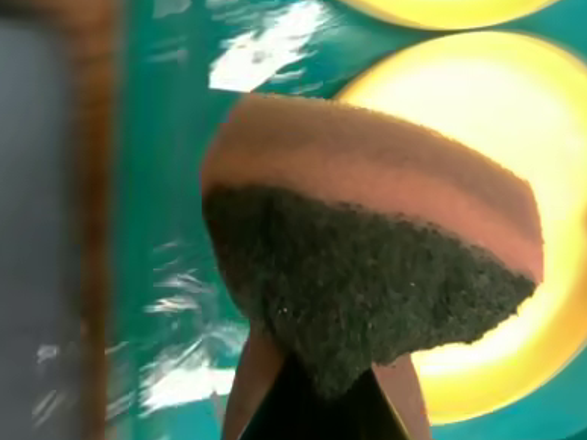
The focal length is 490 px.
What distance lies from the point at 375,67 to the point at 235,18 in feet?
0.203

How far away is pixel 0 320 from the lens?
203 mm

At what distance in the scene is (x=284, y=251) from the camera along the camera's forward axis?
74 millimetres

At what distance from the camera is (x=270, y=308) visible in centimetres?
7.7

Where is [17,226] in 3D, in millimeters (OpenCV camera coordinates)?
(-106, 2, 195)

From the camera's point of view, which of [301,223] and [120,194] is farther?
[120,194]

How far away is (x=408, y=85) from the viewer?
213mm

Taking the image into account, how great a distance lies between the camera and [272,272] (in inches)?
2.97

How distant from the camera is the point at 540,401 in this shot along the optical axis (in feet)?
0.925

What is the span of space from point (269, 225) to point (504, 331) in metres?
0.227

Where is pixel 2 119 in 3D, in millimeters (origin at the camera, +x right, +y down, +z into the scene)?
(-106, -37, 185)

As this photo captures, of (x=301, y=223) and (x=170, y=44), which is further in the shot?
(x=170, y=44)

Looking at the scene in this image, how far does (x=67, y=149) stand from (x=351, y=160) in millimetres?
153

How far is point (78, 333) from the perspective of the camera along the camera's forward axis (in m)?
0.212

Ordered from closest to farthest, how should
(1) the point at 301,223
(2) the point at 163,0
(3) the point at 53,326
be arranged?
1. (1) the point at 301,223
2. (2) the point at 163,0
3. (3) the point at 53,326

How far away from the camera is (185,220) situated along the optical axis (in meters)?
0.211

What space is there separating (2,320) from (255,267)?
17.0cm
